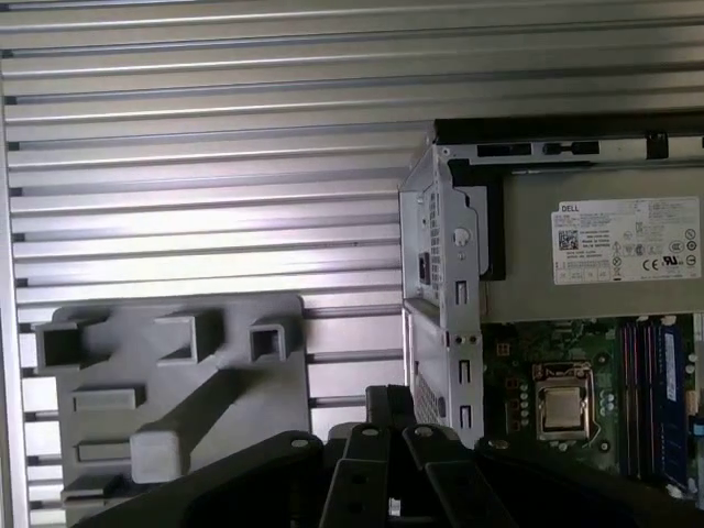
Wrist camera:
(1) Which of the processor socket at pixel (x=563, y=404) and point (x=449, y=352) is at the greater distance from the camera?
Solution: That's the processor socket at pixel (x=563, y=404).
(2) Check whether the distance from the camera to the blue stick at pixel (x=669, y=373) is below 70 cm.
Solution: yes
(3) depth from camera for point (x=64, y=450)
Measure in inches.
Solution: About 14.7 in from the camera.
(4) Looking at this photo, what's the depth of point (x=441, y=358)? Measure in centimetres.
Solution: The camera is 22.0 cm from point (x=441, y=358).
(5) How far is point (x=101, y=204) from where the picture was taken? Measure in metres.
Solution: Roughly 0.379 m from the viewpoint.
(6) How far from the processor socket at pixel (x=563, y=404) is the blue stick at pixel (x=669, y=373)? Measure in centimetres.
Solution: Somewhere around 8.5 cm.
